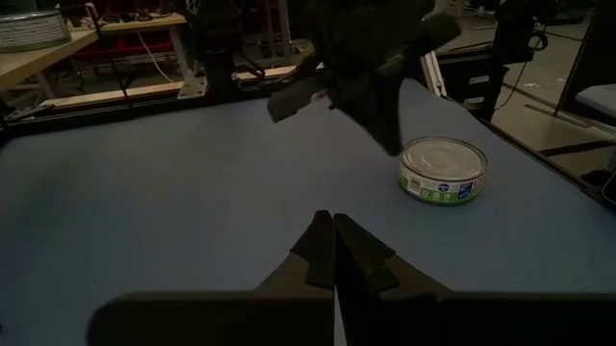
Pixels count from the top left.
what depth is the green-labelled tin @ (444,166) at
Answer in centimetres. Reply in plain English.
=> About 30.5 centimetres.
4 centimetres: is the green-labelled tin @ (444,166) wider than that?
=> yep
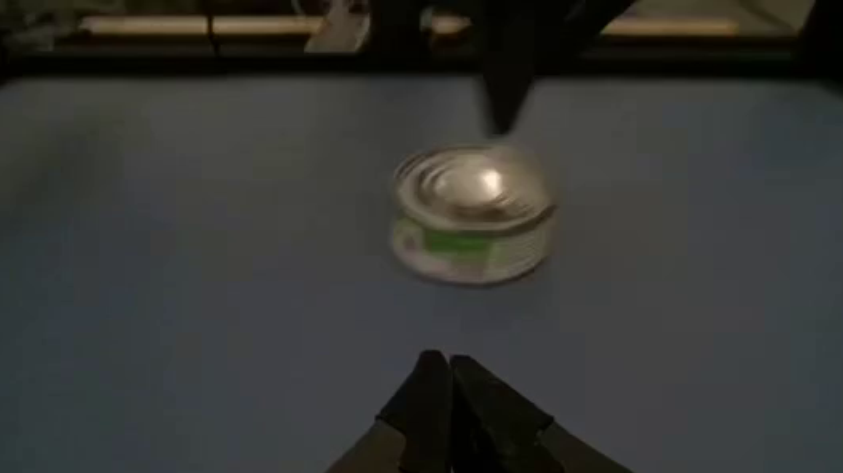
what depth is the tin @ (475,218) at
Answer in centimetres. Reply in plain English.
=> About 24.9 centimetres.
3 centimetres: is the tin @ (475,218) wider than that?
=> yep
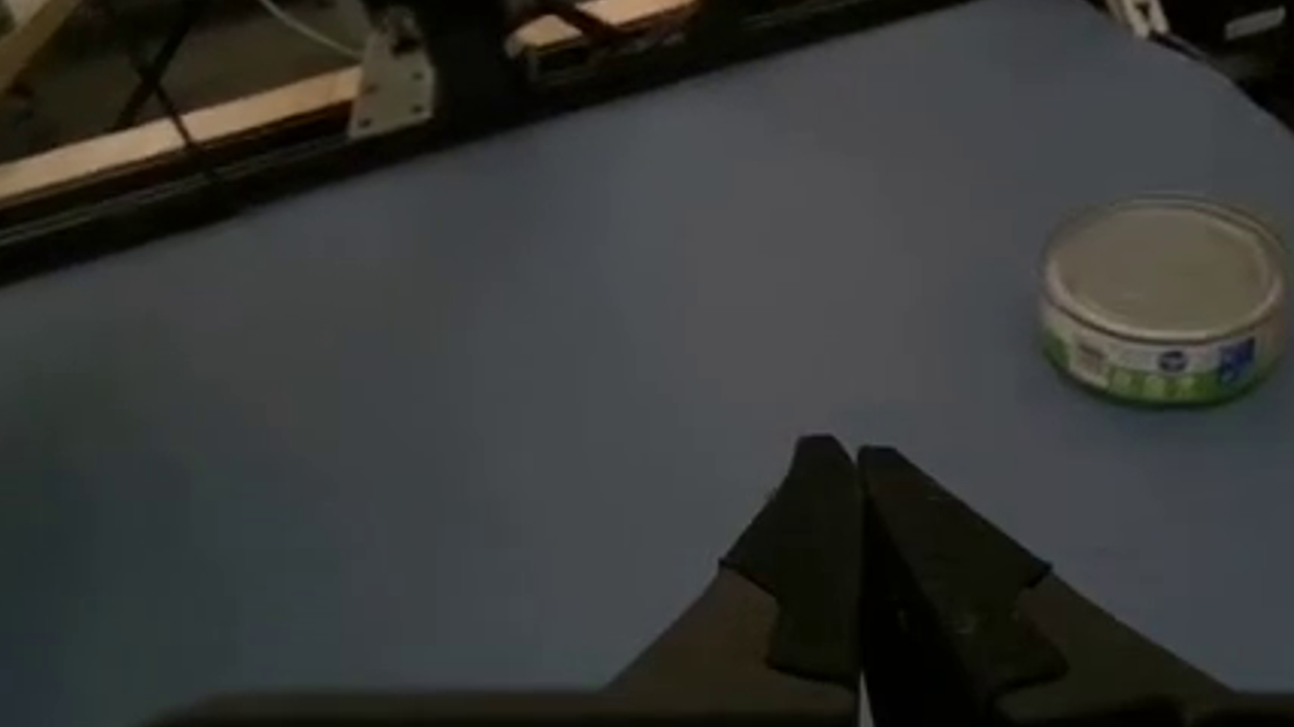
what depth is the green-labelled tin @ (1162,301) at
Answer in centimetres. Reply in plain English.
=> About 32.9 centimetres.
